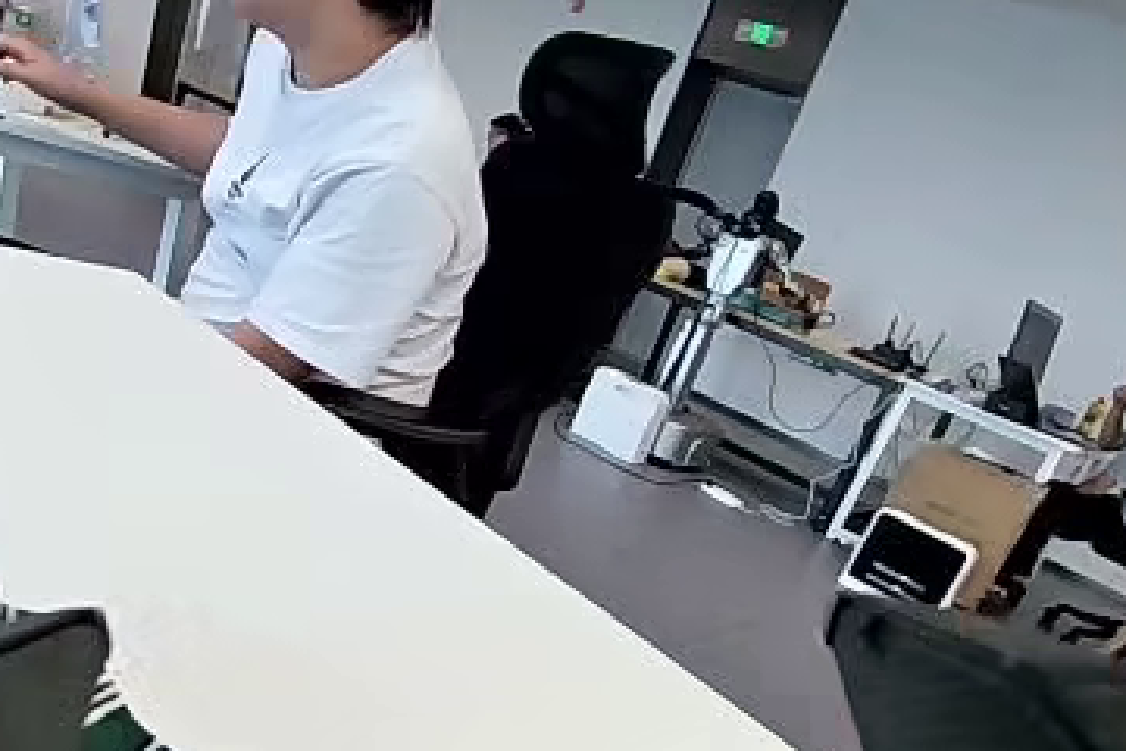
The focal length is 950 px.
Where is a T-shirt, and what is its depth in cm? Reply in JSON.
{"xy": [345, 242], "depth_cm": 99.0}
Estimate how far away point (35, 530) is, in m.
0.41
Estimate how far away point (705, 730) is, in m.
0.43
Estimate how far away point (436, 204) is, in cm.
100.1
